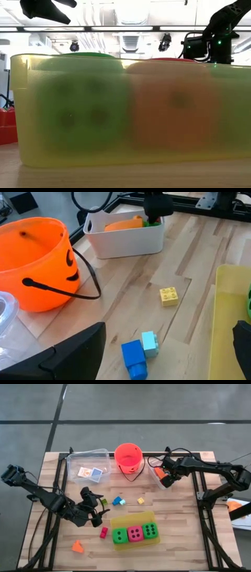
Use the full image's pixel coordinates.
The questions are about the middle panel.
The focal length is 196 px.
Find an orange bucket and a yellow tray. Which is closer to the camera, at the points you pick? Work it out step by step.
Orange bucket: pixel (16, 260), depth ≈ 43.6 cm
Yellow tray: pixel (227, 342), depth ≈ 33.6 cm
Depths: 33.6 < 43.6
Closer: yellow tray
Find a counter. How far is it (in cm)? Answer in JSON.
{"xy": [209, 251], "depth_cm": 50.0}
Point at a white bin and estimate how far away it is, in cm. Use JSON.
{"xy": [128, 236], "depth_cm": 45.7}
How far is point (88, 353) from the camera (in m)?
0.083
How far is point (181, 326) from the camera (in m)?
0.366
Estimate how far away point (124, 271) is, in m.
0.476
